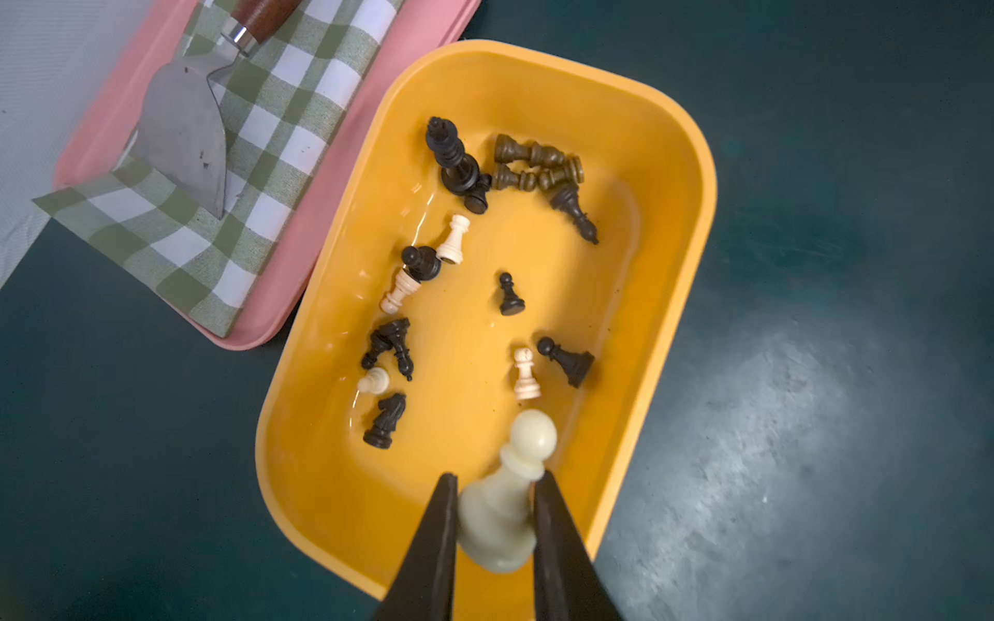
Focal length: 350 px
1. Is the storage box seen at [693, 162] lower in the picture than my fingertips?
No.
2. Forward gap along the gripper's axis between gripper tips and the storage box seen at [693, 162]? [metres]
0.100 metres along the approach axis.
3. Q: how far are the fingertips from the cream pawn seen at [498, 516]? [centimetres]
My estimate: 1.0 centimetres.
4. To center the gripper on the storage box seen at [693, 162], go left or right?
Hmm, right.
